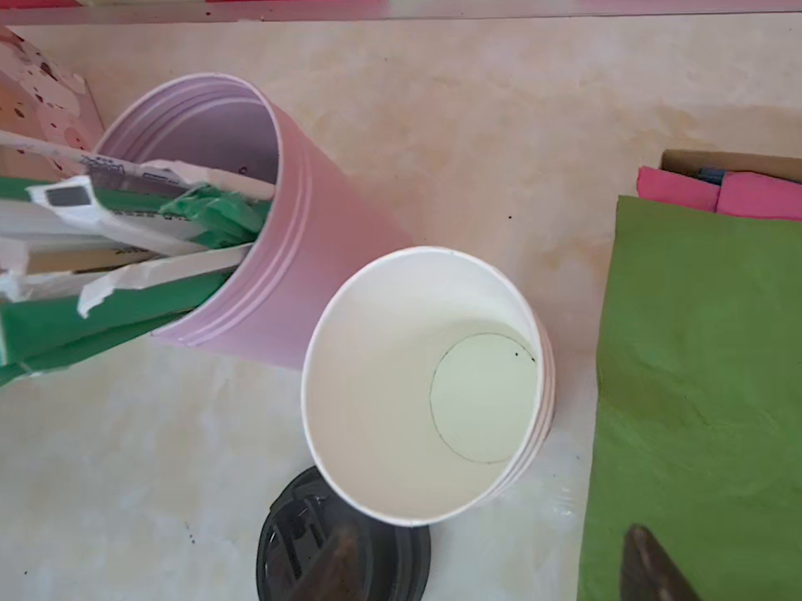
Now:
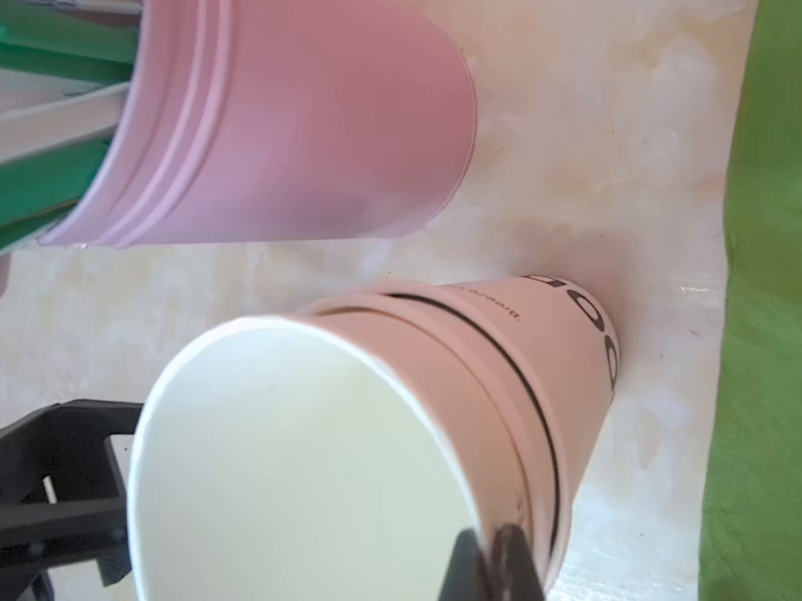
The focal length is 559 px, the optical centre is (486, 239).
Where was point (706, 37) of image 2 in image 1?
[589, 255]
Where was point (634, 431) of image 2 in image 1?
[532, 536]
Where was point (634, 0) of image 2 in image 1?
[546, 226]
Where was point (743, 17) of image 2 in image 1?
[612, 246]
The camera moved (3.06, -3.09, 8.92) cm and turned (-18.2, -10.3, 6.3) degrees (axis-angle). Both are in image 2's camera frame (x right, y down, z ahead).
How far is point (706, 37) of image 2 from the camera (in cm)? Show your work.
Match in image 1: (589, 255)
Lens distortion: small, but non-square pixels can throw off triangulation
Estimated depth ~ 21.9 cm
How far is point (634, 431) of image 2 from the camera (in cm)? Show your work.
Match in image 1: (532, 536)
Lens distortion: small, but non-square pixels can throw off triangulation
Estimated depth ~ 23.1 cm
